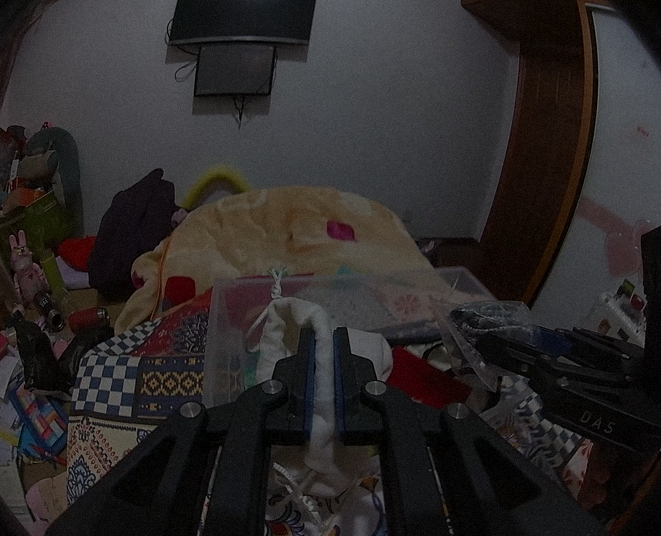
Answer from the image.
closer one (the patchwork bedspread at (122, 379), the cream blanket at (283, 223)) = the patchwork bedspread
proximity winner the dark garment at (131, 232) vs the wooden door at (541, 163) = the dark garment
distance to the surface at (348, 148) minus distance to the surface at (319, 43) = 16.1 inches
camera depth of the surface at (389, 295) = 10.2 inches
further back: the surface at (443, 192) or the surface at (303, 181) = the surface at (443, 192)
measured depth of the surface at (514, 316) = 5.8 inches
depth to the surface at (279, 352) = 4.7 inches
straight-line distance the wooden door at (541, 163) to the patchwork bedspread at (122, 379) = 91.9 inches
